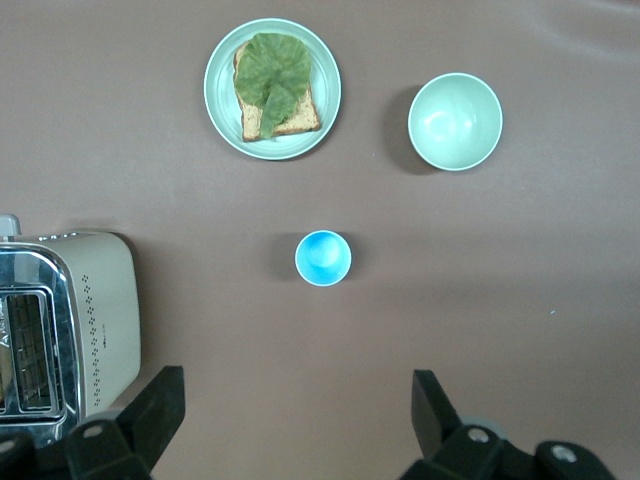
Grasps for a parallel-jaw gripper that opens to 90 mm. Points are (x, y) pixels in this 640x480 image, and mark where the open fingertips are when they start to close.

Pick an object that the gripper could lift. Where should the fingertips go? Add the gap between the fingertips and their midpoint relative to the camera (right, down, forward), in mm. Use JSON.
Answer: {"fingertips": [[292, 260], [329, 292]], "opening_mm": 72, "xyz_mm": [-18, 47, 567]}

